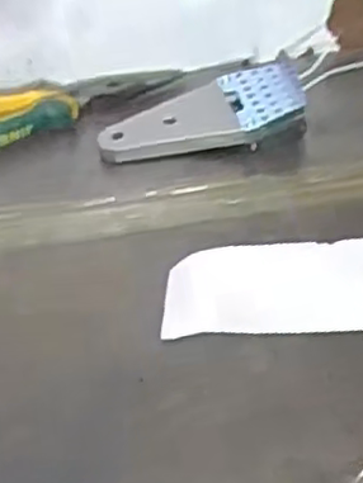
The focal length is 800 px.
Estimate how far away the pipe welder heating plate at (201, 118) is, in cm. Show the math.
Edge pixels: (99, 152), (304, 92)
Real span: about 14.6 cm
Span in pixels = sqrt((304 - 99)^2 + (152 - 92)^2) = 214 px
Depth = focal length * real span / span in pixels = 800 * 14.6 / 214 = 54.6 cm
